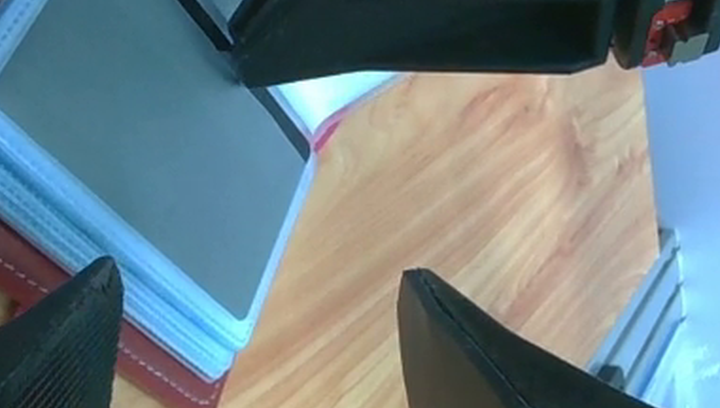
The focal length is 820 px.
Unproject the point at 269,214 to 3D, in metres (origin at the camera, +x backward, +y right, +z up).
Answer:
(-0.204, -0.023, -0.003)

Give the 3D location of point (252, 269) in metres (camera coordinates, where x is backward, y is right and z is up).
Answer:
(-0.197, -0.026, -0.016)

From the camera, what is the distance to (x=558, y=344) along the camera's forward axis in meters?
0.429

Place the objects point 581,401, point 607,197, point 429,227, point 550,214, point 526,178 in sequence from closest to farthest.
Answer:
point 581,401
point 429,227
point 526,178
point 550,214
point 607,197

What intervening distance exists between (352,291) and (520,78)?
172mm

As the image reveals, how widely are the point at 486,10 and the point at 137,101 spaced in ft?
0.248

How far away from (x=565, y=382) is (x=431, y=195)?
215 millimetres

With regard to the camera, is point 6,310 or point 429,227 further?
point 429,227

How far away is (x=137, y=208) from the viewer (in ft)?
0.544

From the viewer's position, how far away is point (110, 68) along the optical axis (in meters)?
0.160

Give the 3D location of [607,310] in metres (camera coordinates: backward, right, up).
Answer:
(-0.501, 0.144, -0.063)

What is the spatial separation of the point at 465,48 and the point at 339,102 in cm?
5.7

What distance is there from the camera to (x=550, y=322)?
16.49 inches

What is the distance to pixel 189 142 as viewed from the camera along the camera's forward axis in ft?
0.589

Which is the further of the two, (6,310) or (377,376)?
(377,376)

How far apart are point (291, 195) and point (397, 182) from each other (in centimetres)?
8.1

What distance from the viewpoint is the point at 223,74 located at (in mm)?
190

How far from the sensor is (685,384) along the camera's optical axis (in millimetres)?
672

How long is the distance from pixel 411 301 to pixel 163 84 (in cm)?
7.3

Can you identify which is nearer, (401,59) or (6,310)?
(6,310)

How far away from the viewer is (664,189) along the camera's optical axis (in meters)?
0.665

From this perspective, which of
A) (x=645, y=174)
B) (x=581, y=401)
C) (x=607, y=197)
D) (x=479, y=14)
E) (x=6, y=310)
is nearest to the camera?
(x=581, y=401)

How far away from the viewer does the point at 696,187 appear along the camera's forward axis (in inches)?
25.71
